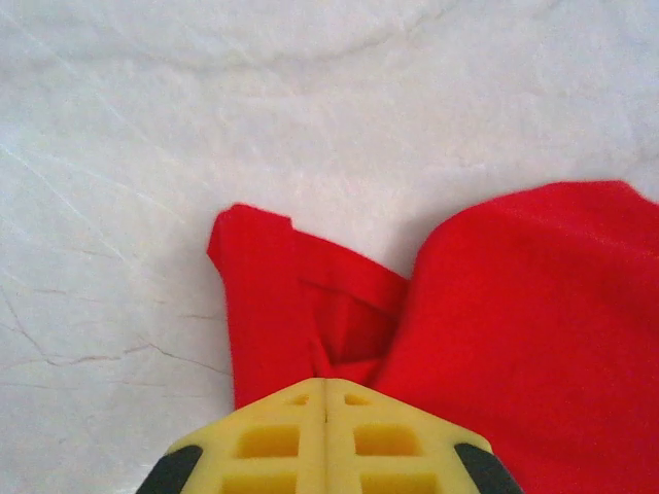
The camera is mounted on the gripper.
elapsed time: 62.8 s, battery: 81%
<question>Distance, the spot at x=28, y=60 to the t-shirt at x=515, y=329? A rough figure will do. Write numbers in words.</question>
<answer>twenty-three centimetres</answer>
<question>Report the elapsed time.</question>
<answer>The elapsed time is 62.8 s.</answer>
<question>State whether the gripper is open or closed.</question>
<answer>Closed</answer>
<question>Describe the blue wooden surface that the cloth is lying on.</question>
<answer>The surface isn't blue wood; it is a pale, whitish surface with marble-like veins.</answer>
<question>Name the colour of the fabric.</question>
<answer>Red</answer>
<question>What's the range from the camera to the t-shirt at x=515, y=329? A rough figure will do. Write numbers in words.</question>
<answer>eighteen centimetres</answer>
